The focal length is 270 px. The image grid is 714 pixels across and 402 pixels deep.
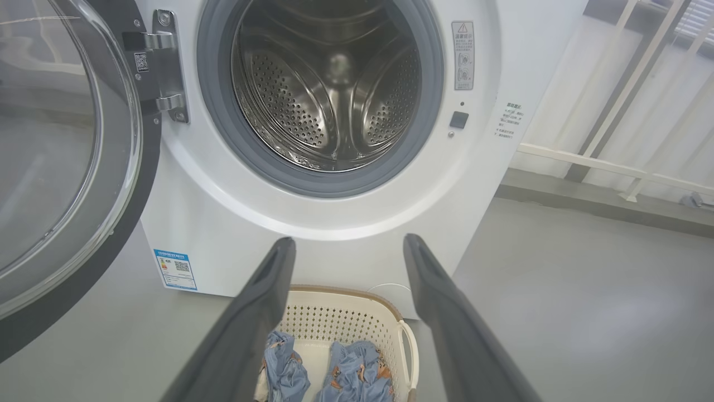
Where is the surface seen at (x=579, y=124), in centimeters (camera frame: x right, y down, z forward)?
(102.0, -31.8, 121.0)

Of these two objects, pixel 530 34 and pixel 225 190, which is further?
pixel 225 190

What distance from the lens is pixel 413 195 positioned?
0.438 metres

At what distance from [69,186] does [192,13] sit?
23.3cm

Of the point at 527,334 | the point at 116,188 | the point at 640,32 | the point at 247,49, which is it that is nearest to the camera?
the point at 116,188

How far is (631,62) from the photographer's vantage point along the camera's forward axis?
106.1cm

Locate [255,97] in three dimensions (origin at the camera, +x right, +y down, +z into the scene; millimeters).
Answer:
(-166, -162, 455)

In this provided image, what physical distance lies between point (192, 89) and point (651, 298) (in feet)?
4.224

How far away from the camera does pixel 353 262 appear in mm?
497

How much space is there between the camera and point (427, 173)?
0.420 meters

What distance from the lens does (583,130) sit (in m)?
1.222

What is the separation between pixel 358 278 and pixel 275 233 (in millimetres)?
177

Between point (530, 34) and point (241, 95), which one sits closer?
point (530, 34)

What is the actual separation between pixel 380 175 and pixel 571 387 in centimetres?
58.5

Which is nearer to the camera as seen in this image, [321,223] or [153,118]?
[153,118]

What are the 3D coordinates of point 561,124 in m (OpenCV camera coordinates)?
(0.934, -0.319, 1.211)

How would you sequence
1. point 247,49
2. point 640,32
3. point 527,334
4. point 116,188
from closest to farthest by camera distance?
1. point 116,188
2. point 247,49
3. point 527,334
4. point 640,32

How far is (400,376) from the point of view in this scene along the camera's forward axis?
0.409m

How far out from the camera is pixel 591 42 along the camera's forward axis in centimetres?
104.0

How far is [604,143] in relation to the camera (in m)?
1.228

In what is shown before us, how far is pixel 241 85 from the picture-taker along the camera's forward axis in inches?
16.59

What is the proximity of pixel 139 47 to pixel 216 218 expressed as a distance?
0.841 ft

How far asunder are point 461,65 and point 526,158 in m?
1.248
